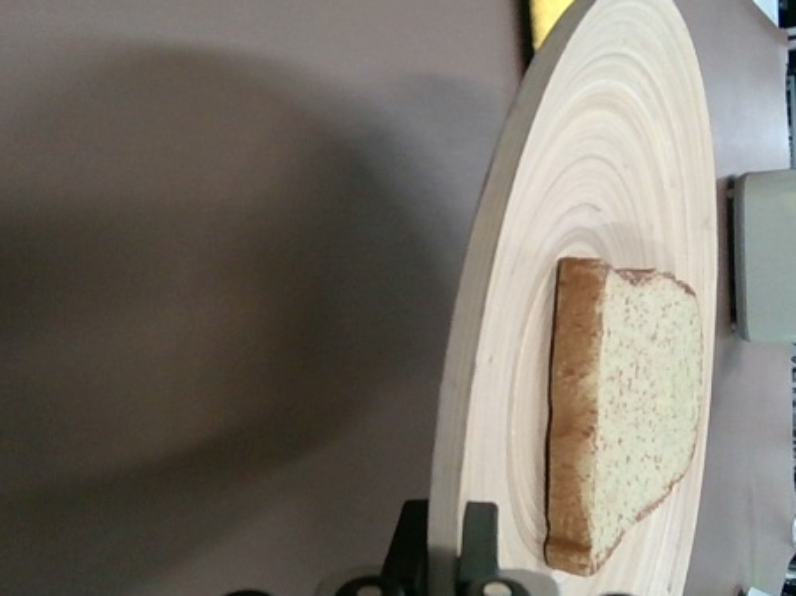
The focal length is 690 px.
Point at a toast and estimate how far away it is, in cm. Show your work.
Position in the image: (629, 397)
Edges: (617, 549), (631, 271)
Size in the image = √((631 - 617)² + (549 - 271)²) = 278 px
Physical size ≈ 10.2 cm
Depth = focal length · physical size / size in the image = 690 · 10.2 / 278 = 25.3 cm
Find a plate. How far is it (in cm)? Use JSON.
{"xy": [602, 145], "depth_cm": 23.8}
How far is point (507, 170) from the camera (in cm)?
14.9
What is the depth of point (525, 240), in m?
0.199
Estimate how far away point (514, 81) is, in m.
0.424
